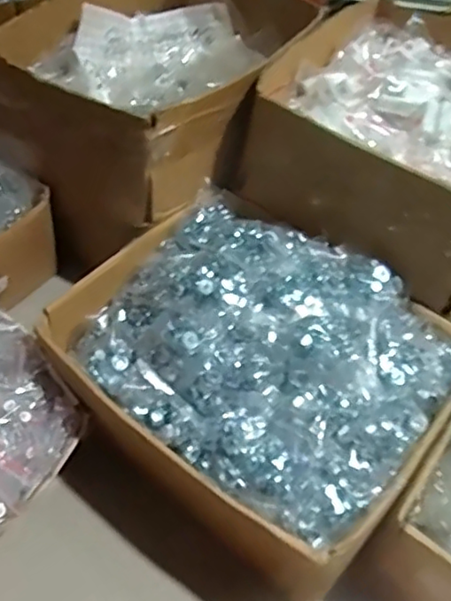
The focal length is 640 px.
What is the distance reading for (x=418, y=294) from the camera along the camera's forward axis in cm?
63.5

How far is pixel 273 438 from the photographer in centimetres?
49.7

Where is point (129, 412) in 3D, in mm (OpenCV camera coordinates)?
(-77, 90, 518)

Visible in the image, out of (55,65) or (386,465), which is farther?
(55,65)

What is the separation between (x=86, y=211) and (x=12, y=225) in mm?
94

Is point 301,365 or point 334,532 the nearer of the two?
point 334,532

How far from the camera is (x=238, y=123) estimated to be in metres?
0.64

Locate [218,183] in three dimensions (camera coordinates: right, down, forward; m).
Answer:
(-0.007, -0.123, 0.665)

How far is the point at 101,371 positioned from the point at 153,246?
5.90 inches

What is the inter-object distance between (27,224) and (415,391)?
0.40 m

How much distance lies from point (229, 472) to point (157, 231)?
260 millimetres

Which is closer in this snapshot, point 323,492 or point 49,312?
point 323,492

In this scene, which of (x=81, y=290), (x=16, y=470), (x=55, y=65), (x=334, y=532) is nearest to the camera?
(x=334, y=532)

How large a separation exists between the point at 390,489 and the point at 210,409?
144mm

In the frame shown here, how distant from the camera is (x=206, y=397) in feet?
1.70

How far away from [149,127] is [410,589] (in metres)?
0.43

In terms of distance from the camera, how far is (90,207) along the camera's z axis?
0.68 meters

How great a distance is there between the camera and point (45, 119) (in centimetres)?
59.7

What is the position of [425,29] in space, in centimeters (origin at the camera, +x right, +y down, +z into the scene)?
(22.9, -31.1, 73.0)

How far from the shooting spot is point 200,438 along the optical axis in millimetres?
506

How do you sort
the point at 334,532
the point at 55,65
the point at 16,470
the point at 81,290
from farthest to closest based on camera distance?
the point at 55,65
the point at 81,290
the point at 16,470
the point at 334,532

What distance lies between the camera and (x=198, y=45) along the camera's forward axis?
80.4 centimetres

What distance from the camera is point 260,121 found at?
60.7cm
